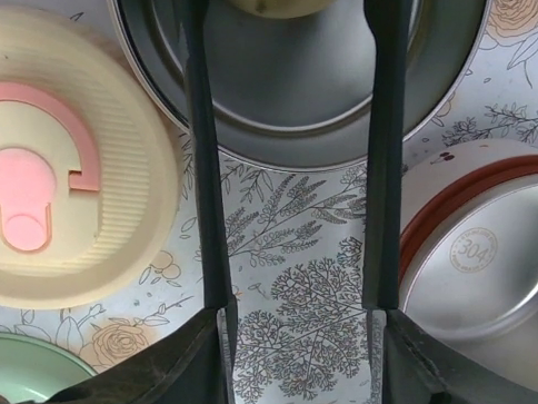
Prompt: If the camera had to face away from the green lid, which way would it rotate, right or left?
Response: right

Prompt: If the gripper and the green lid were listed in the camera's left-to-right order, would the green lid come first?
Response: yes

